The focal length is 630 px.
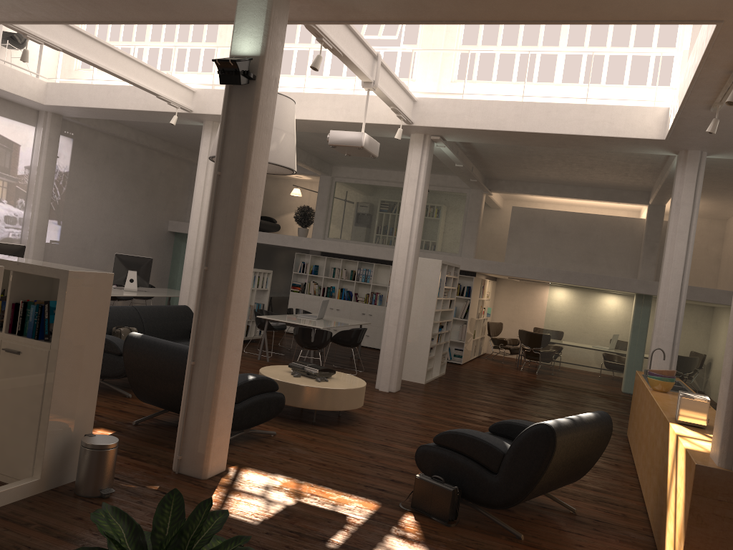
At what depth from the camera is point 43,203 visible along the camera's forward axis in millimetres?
15544

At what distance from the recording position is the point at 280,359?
1427 centimetres

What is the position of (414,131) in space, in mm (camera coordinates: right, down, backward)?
(917, -2723, -12045)

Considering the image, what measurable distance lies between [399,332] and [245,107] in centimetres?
684

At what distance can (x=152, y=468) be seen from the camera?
20.8ft

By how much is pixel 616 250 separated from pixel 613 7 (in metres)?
12.5

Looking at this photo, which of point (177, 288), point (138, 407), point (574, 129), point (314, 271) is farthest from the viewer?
point (177, 288)

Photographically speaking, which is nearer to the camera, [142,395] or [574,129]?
[142,395]

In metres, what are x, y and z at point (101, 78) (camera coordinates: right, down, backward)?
(-6.41, -4.75, -15.35)

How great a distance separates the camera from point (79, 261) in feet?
56.8

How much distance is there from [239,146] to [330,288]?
1305cm

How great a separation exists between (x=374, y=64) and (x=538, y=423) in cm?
600

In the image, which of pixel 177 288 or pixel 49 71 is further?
pixel 177 288

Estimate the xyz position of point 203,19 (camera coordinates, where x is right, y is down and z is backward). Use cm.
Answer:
(-198, -310, -770)

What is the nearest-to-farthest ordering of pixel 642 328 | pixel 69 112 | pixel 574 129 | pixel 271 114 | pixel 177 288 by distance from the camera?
pixel 271 114 → pixel 574 129 → pixel 69 112 → pixel 642 328 → pixel 177 288

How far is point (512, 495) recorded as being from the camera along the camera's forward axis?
5.81 metres

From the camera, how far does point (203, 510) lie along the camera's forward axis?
3.42 m

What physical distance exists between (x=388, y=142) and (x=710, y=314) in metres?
8.99

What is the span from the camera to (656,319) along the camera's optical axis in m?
10.7

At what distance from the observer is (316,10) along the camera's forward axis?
693 centimetres

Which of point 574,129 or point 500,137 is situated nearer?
point 574,129

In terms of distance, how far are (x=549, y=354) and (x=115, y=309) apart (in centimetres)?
1125

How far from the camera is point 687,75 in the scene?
26.1 ft
